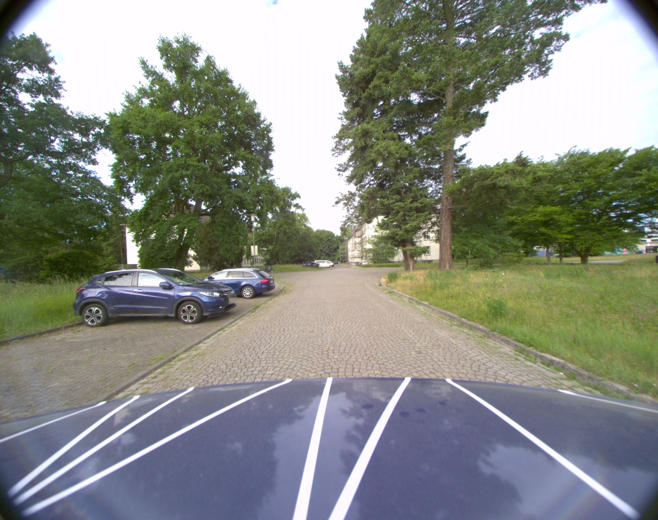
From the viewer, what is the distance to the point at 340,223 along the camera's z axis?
23.9 m

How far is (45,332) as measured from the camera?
20.0ft

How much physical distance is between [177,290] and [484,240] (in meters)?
18.7

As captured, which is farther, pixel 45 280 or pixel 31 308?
pixel 45 280

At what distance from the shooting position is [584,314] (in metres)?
4.83

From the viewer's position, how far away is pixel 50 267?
2176cm

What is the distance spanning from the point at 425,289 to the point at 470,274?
19.5 feet

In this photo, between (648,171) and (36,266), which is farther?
(36,266)

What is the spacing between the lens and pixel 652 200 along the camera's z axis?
2000cm

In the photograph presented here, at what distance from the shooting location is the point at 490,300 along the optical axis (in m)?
7.02

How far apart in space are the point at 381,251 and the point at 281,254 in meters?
26.7

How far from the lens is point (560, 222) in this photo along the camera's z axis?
2200 cm

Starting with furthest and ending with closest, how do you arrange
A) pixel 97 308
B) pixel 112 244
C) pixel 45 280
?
pixel 112 244 > pixel 45 280 > pixel 97 308

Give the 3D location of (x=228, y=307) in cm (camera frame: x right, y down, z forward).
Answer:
(-309, 135, 699)

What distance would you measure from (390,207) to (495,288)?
35.4 ft

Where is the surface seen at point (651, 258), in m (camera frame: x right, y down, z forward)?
(40.53, -0.54, 29.19)

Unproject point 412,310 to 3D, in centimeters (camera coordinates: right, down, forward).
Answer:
(283, 166, 796)

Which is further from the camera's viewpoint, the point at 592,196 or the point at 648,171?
the point at 592,196

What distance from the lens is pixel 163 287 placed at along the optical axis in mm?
7835

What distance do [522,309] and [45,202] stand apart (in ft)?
85.8

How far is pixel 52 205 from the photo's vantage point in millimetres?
15456

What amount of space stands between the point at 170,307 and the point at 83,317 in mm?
2386

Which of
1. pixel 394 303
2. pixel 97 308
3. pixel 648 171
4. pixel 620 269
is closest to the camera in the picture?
pixel 97 308
